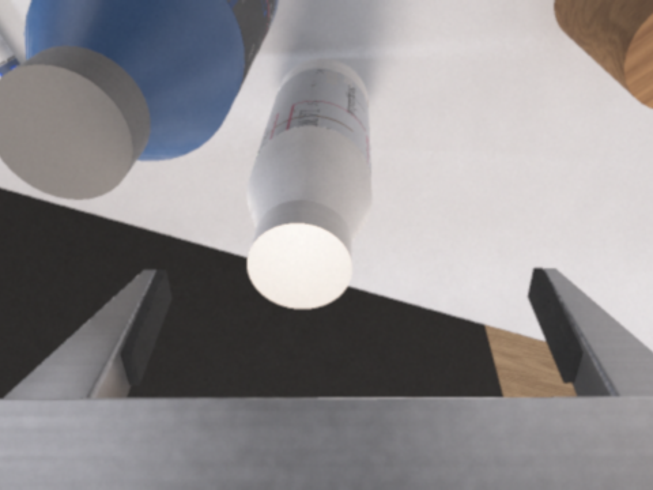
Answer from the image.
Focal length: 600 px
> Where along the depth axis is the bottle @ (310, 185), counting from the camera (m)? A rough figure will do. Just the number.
0.18
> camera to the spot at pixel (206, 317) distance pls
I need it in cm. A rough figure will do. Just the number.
63
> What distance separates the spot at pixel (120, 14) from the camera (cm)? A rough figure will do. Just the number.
14
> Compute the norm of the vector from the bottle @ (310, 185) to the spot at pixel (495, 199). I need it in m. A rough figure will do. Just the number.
0.15
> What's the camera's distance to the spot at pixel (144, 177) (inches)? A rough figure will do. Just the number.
12
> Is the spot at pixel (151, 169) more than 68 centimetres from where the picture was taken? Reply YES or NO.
NO
